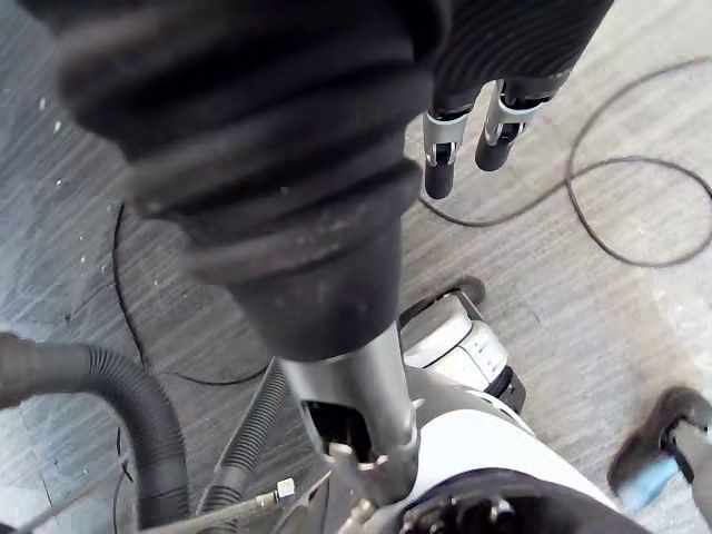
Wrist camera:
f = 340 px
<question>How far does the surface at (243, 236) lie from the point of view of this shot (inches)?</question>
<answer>It's about 2.1 inches away.</answer>
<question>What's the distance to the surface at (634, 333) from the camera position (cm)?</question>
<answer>It's 55.2 centimeters away.</answer>
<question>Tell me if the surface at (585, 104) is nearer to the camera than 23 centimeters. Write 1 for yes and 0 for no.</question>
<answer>0</answer>
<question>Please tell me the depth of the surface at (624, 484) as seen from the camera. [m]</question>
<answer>Somewhere near 0.544 meters.</answer>
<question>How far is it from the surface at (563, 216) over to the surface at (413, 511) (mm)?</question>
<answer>About 618 millimeters.</answer>
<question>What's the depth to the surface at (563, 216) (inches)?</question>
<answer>Somewhere near 22.7 inches.</answer>
